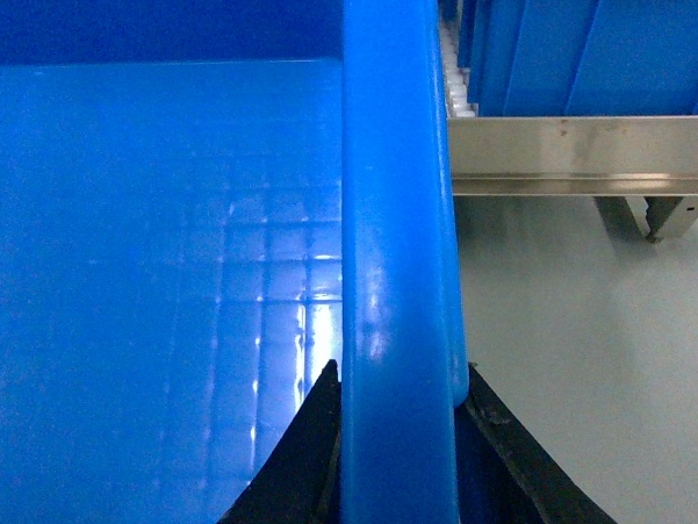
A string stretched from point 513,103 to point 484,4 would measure 11.1 cm.
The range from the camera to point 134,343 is 22.7 cm.
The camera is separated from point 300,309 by 22.8 cm.
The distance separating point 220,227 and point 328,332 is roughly 8.1 cm.
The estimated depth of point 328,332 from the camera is 22.3 cm.
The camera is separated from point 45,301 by 23.7 cm.
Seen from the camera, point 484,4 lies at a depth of 46.2 cm.
